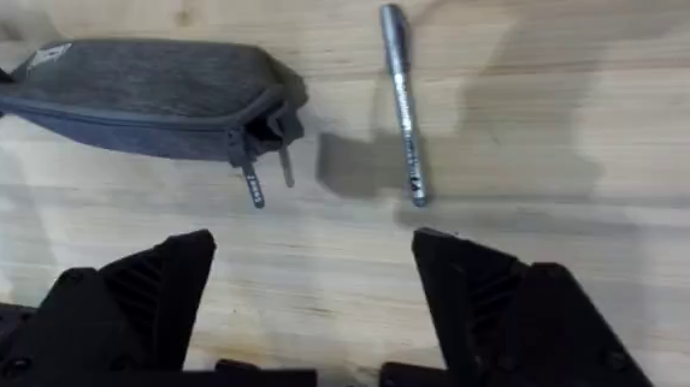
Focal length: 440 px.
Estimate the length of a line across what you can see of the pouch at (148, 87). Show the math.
Real size: about 20.8 cm
Edges: (41, 48), (292, 140)
Apparent size = sqrt((292 - 41)^2 + (140 - 48)^2) = 267 px
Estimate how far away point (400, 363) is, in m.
0.39
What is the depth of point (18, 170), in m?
0.45
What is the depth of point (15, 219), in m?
0.47
